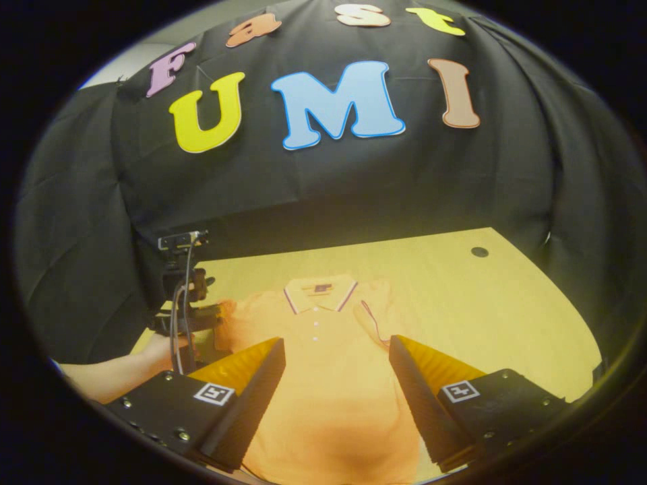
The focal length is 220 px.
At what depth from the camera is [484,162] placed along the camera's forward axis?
0.515 metres

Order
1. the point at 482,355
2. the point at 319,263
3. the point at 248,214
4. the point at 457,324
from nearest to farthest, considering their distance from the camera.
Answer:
the point at 482,355 → the point at 457,324 → the point at 319,263 → the point at 248,214

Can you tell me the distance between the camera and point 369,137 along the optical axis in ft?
1.757

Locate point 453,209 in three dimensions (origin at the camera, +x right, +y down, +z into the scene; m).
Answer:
(0.423, -0.128, 0.609)

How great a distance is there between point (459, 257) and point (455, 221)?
19.3cm

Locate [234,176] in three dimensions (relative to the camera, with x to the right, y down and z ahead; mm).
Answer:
(-290, -243, 624)

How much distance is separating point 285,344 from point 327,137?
0.595 metres

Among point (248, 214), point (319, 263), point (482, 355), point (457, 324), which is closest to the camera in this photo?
point (482, 355)

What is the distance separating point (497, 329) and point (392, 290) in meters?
0.254

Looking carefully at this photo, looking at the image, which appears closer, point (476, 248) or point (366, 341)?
point (366, 341)

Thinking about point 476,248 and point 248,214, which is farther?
point 248,214

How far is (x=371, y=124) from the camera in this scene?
517mm

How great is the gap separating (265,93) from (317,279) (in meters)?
0.655

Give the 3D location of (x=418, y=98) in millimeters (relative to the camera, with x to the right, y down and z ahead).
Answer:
(271, -490, 450)

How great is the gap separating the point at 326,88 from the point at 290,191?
0.384m

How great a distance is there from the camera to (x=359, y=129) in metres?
0.528

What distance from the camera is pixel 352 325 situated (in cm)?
38.0

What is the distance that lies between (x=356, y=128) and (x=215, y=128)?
17.88 inches

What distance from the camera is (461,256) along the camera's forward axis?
50.8 cm

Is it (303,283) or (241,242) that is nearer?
(303,283)

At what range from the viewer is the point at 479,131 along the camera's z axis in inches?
18.27

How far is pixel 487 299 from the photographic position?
34.7cm

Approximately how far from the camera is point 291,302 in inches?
18.29
